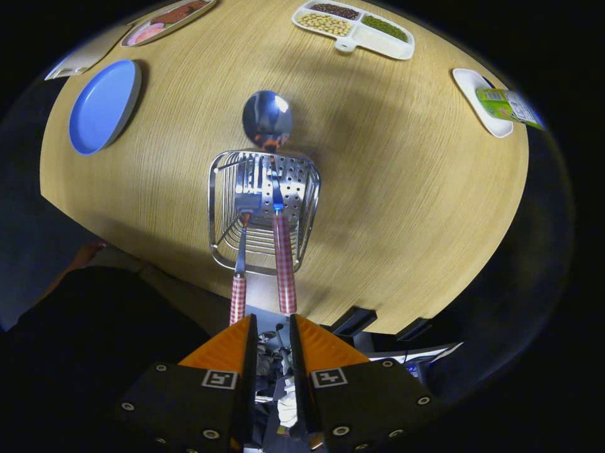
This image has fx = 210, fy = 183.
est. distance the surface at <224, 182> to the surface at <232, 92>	13.2 cm.
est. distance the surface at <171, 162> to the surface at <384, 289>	38.6 cm.
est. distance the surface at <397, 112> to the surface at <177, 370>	30.5 cm.
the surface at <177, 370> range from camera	5.4 cm.
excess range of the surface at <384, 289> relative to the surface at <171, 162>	8.0 cm.
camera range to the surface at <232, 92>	18.2 cm.
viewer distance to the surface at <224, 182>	23.4 cm.
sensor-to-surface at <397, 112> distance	18.6 cm.
